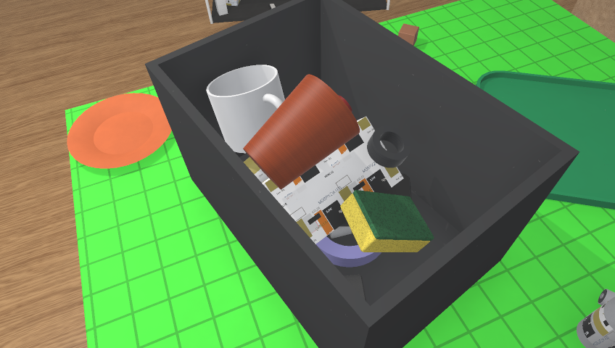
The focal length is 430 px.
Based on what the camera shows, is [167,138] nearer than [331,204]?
No

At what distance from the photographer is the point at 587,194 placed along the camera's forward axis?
0.620m

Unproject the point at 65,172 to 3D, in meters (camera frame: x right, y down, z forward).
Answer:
(-0.857, -0.004, 1.507)

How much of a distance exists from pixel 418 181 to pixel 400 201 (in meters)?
0.090

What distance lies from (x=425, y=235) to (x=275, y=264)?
18.5cm

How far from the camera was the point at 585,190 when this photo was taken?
62.5cm

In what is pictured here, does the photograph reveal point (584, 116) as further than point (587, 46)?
No

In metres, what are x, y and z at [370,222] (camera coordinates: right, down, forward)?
(0.070, 0.053, 0.468)

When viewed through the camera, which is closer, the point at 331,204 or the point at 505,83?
the point at 331,204

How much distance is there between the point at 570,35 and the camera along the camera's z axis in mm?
861

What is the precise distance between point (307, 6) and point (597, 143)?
1.663 feet

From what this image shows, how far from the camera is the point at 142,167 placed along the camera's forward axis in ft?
2.231

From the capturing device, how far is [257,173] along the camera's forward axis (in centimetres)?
54.8

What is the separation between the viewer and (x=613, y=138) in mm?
684

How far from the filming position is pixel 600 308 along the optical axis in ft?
1.531

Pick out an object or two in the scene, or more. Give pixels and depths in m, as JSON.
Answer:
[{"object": "mug", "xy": [244, 106], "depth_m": 0.495}, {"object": "cup", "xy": [302, 132], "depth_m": 0.420}, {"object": "plate", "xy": [118, 131], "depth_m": 0.725}]

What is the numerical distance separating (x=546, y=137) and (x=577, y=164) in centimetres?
31.6

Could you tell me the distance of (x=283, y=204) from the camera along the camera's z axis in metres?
0.500
